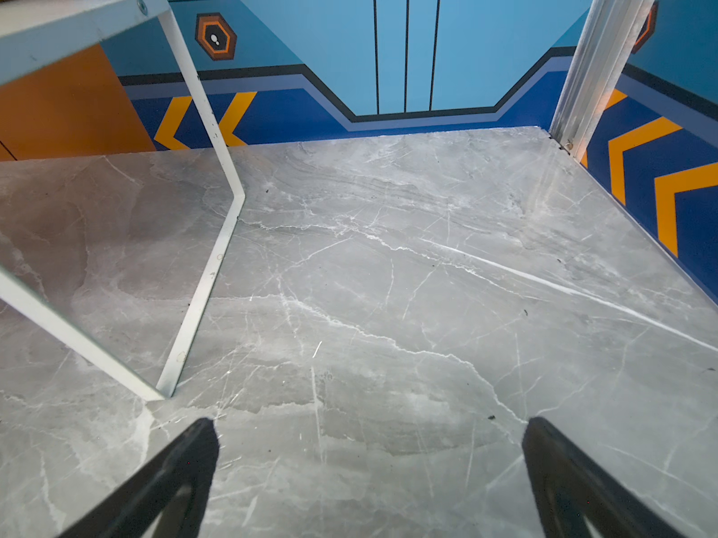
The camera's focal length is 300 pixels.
I wonder if the surface at (125, 389) is further away from the camera than the surface at (622, 254). (Y/N)
N
From where the camera sits, does the surface at (164, 465) lie nearer than the surface at (501, 447)? (Y/N)
Y
What is the depth value of the surface at (104, 220)?
12.8 inches.
Work out which of the surface at (247, 393) and the surface at (266, 53) is closer to the camera.
Going with the surface at (247, 393).
Measure the surface at (266, 53) to the surface at (125, 389), straight line.
My estimate is 14.2 inches.
